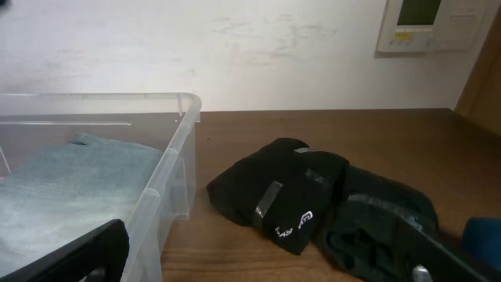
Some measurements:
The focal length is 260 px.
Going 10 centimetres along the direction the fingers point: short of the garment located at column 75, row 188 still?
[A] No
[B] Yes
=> [B] Yes
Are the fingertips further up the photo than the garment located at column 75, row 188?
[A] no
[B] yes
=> [A] no
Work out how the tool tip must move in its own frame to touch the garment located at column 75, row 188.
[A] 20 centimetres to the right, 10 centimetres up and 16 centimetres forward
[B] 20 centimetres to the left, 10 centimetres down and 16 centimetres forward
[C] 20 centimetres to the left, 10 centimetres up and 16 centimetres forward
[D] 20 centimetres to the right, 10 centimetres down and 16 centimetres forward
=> [B] 20 centimetres to the left, 10 centimetres down and 16 centimetres forward
